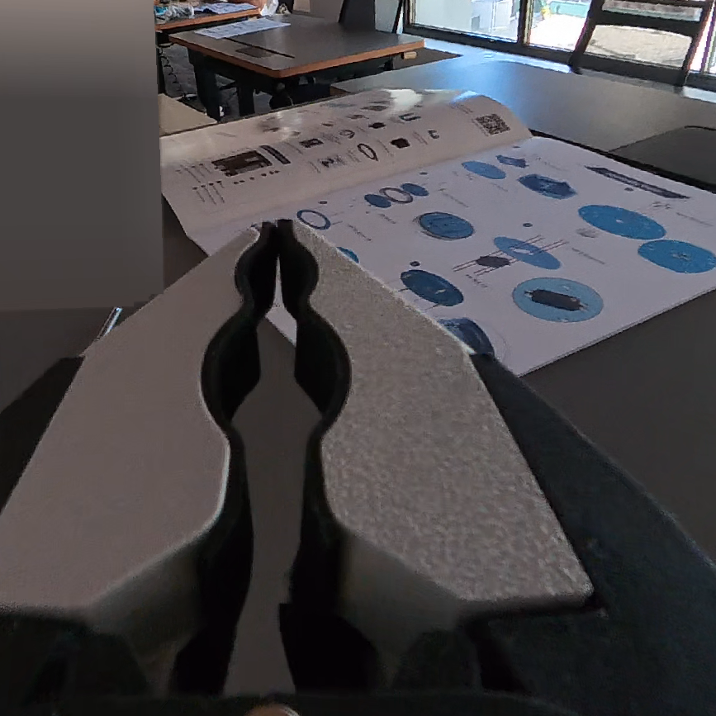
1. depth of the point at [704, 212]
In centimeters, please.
About 40.2 centimeters.
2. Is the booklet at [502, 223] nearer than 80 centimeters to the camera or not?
yes
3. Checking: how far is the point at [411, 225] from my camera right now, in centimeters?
39.6 centimeters or so.
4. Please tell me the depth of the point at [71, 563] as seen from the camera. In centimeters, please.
6.8 centimeters, roughly.
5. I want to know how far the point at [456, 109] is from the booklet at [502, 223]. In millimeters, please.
The distance is about 171 millimeters.
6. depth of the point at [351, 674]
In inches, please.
I'd say 7.2 inches.
